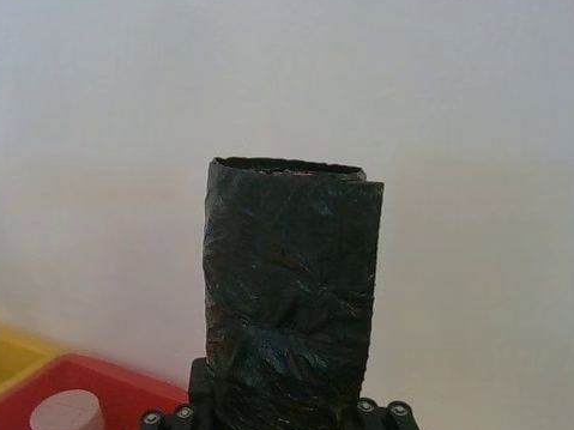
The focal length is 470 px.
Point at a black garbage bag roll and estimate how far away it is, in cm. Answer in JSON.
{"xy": [292, 224], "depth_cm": 12.4}
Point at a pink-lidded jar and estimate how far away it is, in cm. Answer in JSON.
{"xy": [66, 422], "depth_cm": 34.2}
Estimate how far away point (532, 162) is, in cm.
23.1
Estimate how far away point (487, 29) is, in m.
0.216
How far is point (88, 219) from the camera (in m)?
0.398
